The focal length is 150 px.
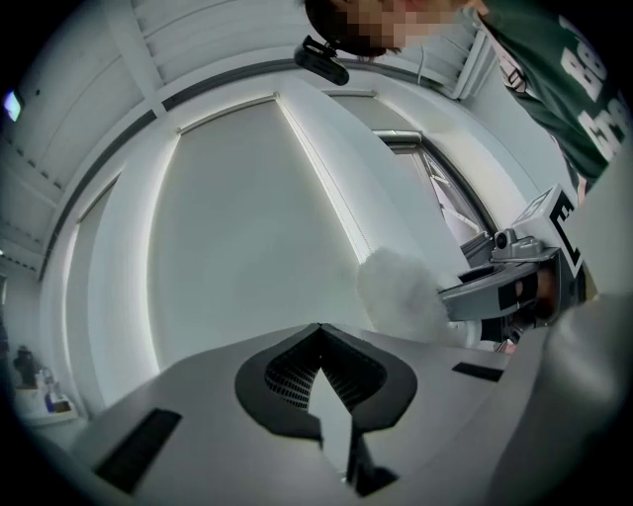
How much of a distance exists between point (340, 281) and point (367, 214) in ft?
0.58

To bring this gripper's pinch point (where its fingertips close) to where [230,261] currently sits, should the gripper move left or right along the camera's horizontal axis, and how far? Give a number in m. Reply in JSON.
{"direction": "left", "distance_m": 0.255}

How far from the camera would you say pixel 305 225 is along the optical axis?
43.1 centimetres

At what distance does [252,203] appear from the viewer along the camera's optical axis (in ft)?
1.52

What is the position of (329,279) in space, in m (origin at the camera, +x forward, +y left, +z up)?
(0.380, -0.036, -0.069)

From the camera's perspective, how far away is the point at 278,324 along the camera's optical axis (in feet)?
1.14

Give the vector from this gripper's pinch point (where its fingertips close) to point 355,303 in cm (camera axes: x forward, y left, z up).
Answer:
(24.9, -9.2, -7.7)

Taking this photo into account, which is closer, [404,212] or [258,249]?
[404,212]

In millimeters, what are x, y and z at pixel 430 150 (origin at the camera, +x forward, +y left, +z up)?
(689, -719, 638)

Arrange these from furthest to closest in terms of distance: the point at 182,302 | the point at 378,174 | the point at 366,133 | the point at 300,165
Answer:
the point at 300,165 → the point at 182,302 → the point at 366,133 → the point at 378,174

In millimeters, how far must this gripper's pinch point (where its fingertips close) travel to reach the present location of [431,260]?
203

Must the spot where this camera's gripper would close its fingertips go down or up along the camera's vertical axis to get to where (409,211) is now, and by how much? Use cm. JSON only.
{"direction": "up", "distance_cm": 12.3}

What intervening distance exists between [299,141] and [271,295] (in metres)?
0.63

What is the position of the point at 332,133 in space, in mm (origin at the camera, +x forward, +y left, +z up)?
(331, -45, 313)

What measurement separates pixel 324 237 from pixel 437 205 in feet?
2.92

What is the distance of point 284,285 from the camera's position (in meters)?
0.38

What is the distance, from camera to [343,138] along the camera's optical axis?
0.30m

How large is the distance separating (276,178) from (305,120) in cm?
25.7

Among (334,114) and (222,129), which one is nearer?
(334,114)

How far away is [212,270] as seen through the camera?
392 mm

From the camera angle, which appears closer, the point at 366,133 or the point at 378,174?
the point at 378,174

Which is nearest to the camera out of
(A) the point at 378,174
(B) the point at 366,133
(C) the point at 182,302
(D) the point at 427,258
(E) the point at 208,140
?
(D) the point at 427,258

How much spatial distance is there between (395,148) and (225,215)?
987 mm

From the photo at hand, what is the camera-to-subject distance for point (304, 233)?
42.3cm

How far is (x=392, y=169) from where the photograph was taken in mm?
262

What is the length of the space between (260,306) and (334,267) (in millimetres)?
220

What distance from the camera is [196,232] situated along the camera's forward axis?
431 millimetres
